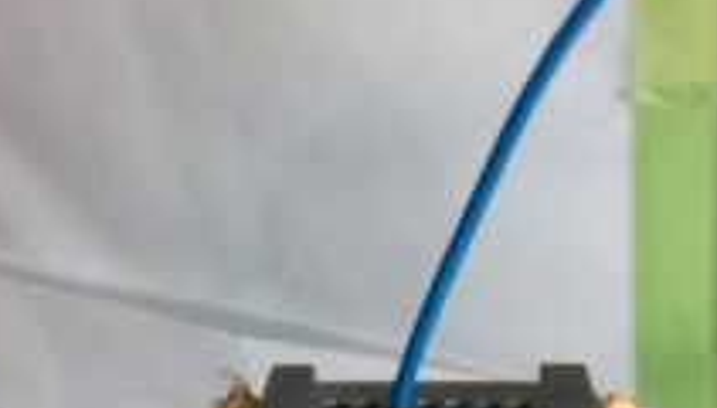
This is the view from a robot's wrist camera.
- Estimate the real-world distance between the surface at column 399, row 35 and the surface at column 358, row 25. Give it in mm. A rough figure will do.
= 16
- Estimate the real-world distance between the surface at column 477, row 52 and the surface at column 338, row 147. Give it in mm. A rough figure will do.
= 71
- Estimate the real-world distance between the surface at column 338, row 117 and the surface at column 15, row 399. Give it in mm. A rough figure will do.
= 273
